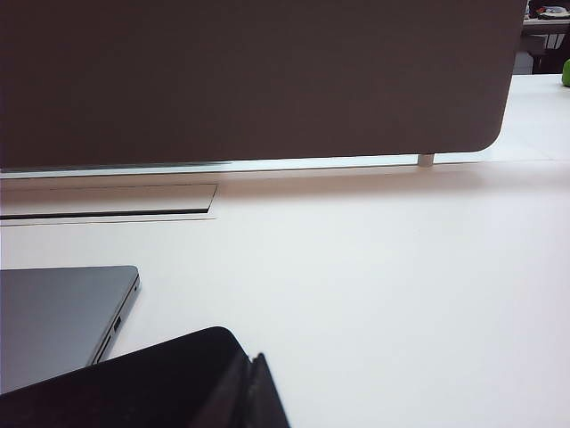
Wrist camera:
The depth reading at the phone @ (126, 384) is 0.256 m.
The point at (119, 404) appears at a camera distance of 0.243 m.
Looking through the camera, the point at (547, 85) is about 1.142 m away.
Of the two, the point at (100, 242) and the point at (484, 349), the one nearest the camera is the point at (484, 349).
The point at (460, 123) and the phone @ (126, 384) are 0.540 m apart.
